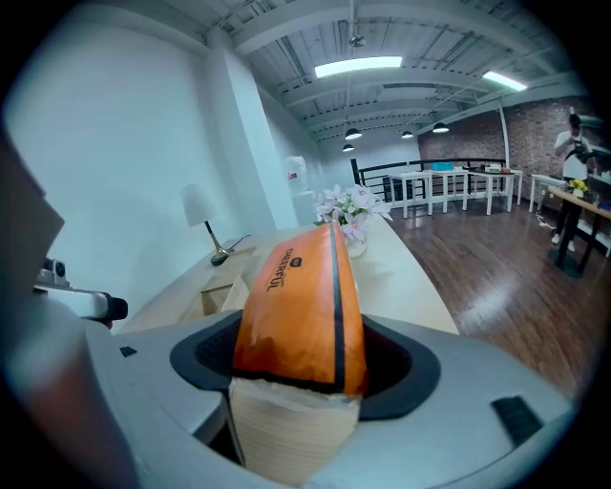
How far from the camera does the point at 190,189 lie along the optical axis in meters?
0.49

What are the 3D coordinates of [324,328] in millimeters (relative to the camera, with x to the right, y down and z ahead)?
(11, 47, 72)

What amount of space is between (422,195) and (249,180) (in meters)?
3.64

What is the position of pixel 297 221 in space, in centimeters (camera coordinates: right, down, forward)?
(-7.7, -26.5, 174.7)

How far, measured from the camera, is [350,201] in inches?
13.15

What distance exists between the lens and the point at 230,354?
0.261 ft

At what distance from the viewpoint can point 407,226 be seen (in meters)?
1.96

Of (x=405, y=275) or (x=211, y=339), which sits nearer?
(x=211, y=339)

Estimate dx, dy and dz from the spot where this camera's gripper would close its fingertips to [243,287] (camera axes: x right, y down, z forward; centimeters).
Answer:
(-13.6, 5.3, 21.6)

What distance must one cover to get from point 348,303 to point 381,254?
0.35 m

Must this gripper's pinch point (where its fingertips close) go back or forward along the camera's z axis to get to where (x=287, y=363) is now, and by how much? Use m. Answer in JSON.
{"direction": "back", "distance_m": 0.042}

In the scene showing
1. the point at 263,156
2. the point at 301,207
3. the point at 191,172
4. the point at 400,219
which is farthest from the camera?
the point at 400,219

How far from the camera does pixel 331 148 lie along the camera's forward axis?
15.512 feet

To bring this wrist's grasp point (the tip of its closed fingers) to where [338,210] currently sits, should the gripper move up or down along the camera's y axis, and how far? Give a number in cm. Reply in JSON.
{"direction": "up", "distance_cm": 13.2}

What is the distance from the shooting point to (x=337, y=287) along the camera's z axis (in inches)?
3.67

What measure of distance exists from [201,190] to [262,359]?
680 mm

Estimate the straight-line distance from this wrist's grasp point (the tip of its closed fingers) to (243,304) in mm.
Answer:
241

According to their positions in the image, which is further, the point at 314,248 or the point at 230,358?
the point at 314,248

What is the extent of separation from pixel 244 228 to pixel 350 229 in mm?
1085

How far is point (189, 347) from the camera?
0.05 metres

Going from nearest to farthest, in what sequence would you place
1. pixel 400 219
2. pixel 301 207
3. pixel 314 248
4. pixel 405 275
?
pixel 314 248 → pixel 405 275 → pixel 301 207 → pixel 400 219

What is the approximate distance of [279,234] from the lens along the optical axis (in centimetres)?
78.7

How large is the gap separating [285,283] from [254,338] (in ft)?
0.15

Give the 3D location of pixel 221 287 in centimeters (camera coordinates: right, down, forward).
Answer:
(-19.0, 10.5, 30.2)

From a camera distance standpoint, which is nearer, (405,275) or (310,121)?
(405,275)

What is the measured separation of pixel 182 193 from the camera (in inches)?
19.57

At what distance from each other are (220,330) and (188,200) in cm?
66.2
